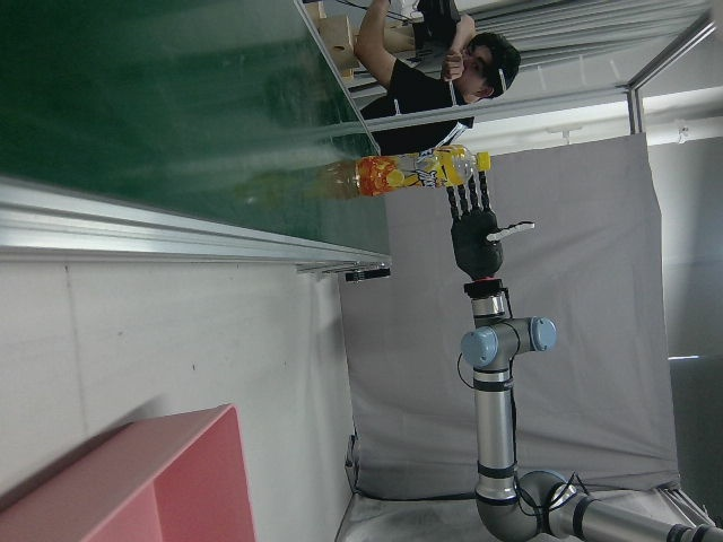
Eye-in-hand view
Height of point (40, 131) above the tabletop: 0 cm
